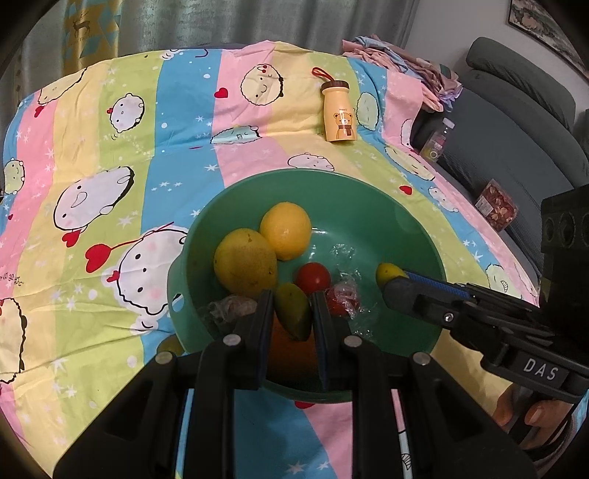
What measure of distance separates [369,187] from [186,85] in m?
0.381

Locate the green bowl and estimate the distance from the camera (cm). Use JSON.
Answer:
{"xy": [387, 220], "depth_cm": 21.9}

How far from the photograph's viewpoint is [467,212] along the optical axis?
0.433m

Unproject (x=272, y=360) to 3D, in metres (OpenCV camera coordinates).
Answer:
(-0.015, 0.080, 0.135)

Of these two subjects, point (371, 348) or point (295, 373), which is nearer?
point (371, 348)

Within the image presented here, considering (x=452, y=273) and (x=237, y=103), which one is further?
(x=237, y=103)

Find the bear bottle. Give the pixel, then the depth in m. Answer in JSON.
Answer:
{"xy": [339, 112], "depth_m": 0.408}

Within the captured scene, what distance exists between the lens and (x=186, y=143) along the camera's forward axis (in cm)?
37.8

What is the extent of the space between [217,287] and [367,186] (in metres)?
0.172

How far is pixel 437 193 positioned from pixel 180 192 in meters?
0.511

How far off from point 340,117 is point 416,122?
1.436 feet

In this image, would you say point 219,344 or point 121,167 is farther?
point 121,167

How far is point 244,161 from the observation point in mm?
341

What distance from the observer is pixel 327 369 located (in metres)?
0.068

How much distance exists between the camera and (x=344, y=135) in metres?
0.422

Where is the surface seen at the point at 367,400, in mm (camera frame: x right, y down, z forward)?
(20, 45, 50)

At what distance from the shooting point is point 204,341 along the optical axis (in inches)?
4.13

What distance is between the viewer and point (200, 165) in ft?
1.067

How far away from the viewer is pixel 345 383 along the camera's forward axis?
65 mm
